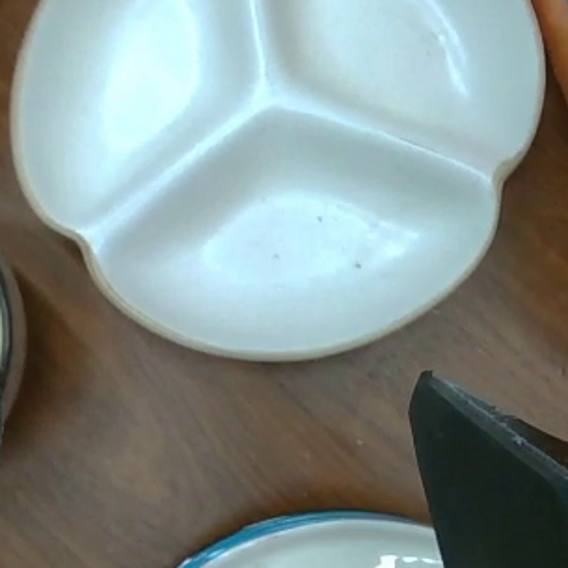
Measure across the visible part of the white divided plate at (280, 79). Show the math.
Physical size ≈ 20.3 cm
Edge pixels: (41, 4), (500, 190)
Apparent size = √((500 - 41)² + (190 - 4)²) = 495 px
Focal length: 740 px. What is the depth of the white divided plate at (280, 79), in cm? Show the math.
Distance = focal length · physical size / apparent size = 740 · 20.3 / 495 = 30.3 cm
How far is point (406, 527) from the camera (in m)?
0.255
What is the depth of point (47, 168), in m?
0.307
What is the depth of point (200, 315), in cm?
29.4
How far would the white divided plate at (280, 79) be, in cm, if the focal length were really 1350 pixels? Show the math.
Distance = focal length · physical size / apparent size = 1350 · 20.3 / 495 = 55.4 cm
